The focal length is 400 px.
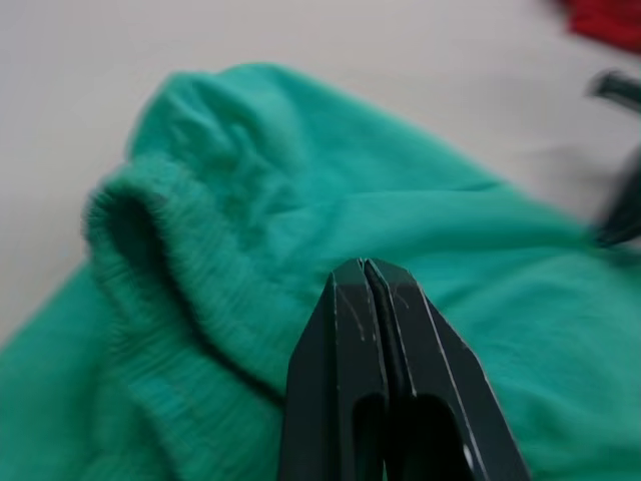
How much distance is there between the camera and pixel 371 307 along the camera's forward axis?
71 mm

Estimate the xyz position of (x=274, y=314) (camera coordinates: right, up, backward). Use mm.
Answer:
(-10, -16, -86)

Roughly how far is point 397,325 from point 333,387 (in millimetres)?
16

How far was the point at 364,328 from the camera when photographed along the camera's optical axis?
0.216 ft

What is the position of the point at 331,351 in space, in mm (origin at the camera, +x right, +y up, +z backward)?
(2, -18, -64)

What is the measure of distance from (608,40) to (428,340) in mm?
360

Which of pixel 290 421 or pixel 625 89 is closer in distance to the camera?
pixel 290 421

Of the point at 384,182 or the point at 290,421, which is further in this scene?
the point at 384,182

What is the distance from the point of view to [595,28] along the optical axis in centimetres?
30.6

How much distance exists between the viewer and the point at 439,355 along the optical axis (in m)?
0.063

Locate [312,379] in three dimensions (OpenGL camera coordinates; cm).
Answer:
(-0.1, -2.2, -6.1)

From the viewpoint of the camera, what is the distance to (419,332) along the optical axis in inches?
2.60

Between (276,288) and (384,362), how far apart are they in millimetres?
40

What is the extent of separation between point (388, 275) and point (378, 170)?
0.072 m

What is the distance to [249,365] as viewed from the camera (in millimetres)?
77

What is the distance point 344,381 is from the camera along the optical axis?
5.8 cm

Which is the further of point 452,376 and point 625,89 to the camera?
point 625,89

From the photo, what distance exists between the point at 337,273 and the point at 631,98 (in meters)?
0.199

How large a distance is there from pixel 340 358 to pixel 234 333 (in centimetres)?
2.7

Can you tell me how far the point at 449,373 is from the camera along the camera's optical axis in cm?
6.0

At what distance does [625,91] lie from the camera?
19.0 centimetres
